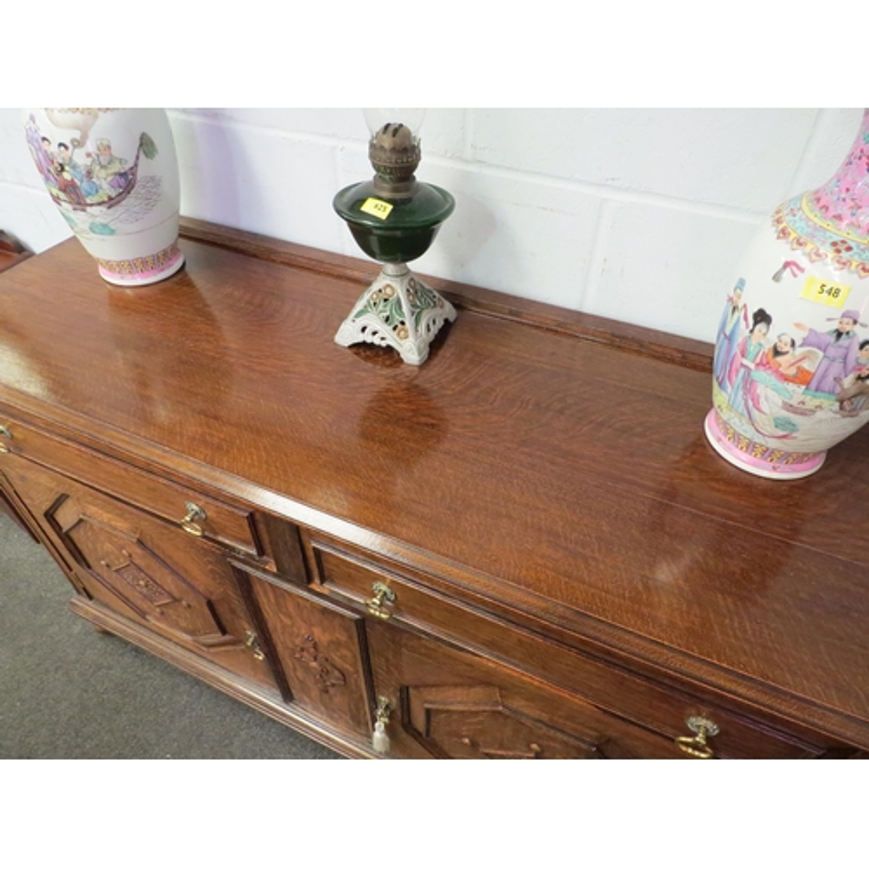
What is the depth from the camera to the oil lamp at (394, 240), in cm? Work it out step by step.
Edge pixels: (404, 109), (407, 364)
Physical span across the view ≈ 29.0 cm
Span in pixels = √((407 − 404)² + (364 − 109)²) = 255 px
Focal length ≈ 600 px
Distance from the camera = focal length × physical span ÷ span in pixels = 600 × 29.0 ÷ 255 = 68.2 cm
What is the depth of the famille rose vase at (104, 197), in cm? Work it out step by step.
Edge pixels: (110, 108), (110, 284)
Physical span across the view ≈ 22.5 cm
Span in pixels = 284 − 108 = 176 px
Distance from the camera = focal length × physical span ÷ span in pixels = 600 × 22.5 ÷ 176 = 76.7 cm
